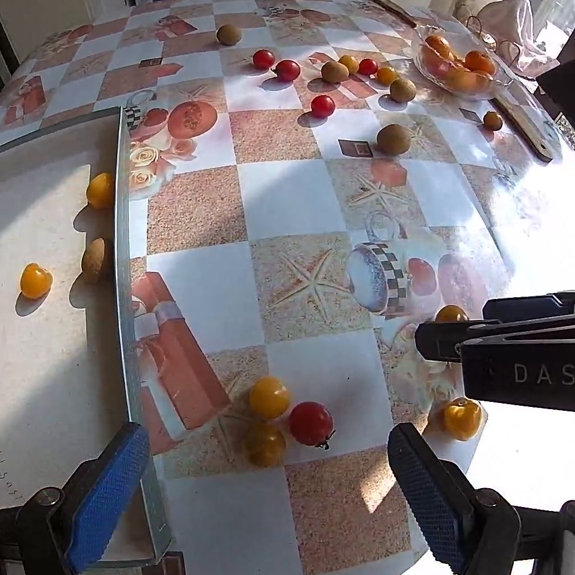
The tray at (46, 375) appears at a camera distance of 0.169 m.
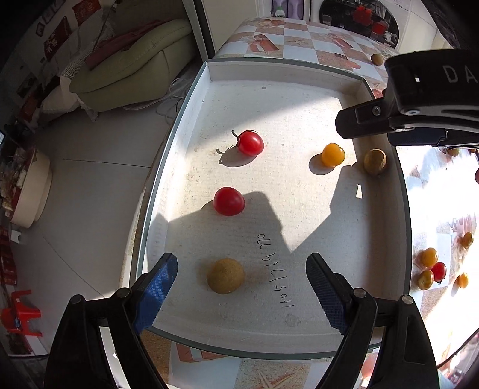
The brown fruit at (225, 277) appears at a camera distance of 0.113 m.
